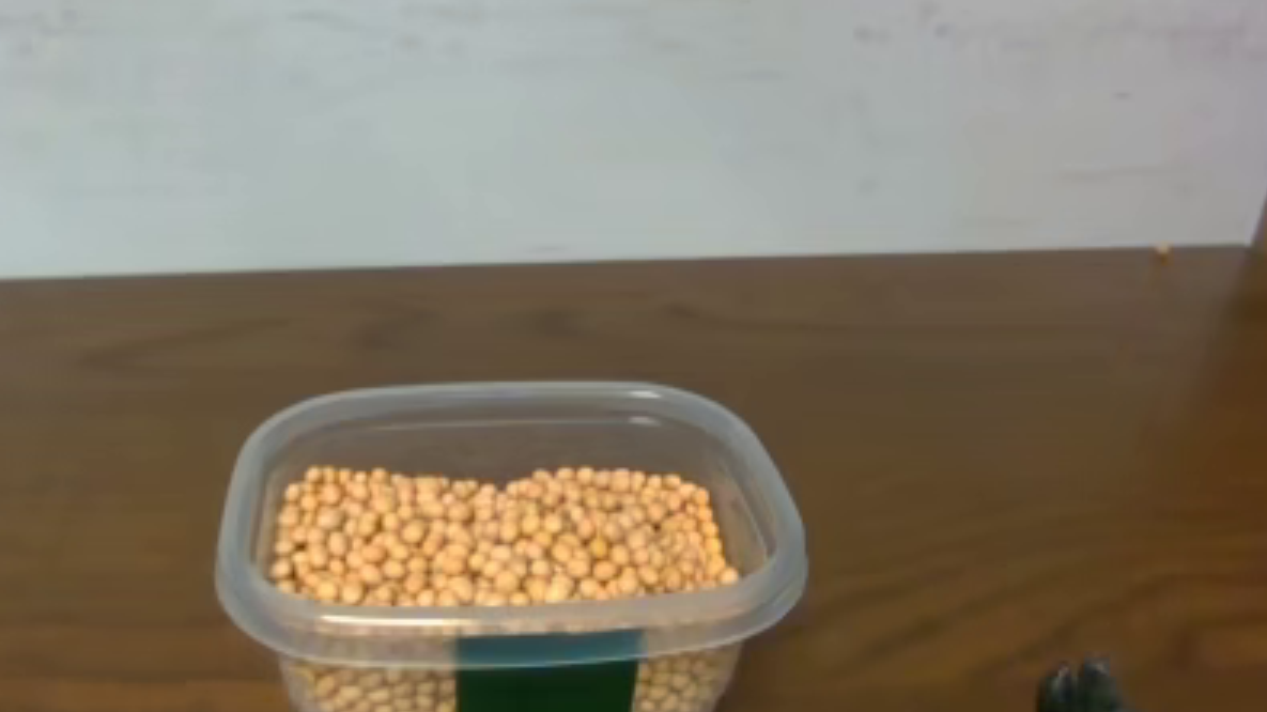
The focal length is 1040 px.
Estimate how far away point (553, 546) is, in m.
0.307
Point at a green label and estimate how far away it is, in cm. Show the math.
Location: (546, 687)
Opposite edges: (460, 707), (630, 707)
Size in the image = 630 - 460 = 170 px
Real size ~ 4.5 cm
Distance = focal length * real size / size in the image = 1040 * 4.5 / 170 = 27.5 cm
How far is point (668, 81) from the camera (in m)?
0.571
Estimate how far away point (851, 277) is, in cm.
60.1
